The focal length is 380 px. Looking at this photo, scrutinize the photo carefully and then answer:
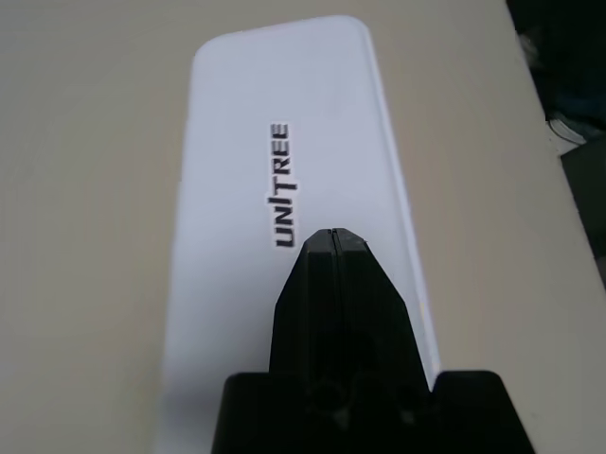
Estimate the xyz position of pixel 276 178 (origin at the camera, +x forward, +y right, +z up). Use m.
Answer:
(0.149, -0.010, 0.019)

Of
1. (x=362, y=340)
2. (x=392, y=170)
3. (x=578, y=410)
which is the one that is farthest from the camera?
(x=392, y=170)

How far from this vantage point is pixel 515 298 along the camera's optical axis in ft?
0.46

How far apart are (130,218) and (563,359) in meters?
0.18

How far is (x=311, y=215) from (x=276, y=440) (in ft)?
0.30

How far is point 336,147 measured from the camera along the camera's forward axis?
0.504 ft

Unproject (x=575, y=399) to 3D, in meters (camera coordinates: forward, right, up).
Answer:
(0.122, 0.091, -0.058)

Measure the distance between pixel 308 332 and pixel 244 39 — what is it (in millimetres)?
182

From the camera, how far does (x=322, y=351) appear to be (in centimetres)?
7.3

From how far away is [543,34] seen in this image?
978 millimetres

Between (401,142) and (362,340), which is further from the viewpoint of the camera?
(401,142)

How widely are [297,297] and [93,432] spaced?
102 millimetres

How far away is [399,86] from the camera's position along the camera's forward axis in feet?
0.63

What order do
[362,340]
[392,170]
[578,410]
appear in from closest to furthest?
[362,340]
[578,410]
[392,170]

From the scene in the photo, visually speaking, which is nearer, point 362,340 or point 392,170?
point 362,340

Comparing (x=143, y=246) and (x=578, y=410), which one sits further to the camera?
(x=143, y=246)

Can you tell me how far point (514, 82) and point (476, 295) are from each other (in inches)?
4.57

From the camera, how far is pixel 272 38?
0.20 m

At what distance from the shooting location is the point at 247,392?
0.203 feet

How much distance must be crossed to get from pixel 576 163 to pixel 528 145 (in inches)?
7.73

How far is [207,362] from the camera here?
12.6cm

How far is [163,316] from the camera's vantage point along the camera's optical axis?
148 mm

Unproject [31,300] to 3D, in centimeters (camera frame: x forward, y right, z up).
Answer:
(15.5, -11.3, -3.1)
